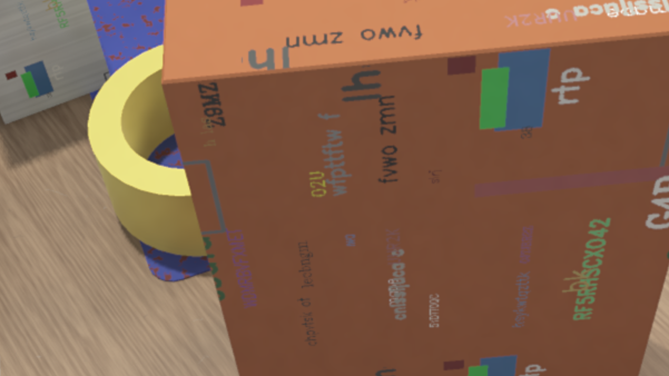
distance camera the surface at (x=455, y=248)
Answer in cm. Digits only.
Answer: 39.1
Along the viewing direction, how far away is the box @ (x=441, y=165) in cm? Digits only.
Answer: 35.6
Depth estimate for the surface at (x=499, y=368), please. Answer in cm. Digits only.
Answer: 45.5
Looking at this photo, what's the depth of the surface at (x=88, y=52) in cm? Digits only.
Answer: 62.1
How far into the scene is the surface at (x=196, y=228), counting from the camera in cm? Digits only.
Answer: 54.5
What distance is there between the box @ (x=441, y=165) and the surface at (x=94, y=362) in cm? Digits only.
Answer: 24.3
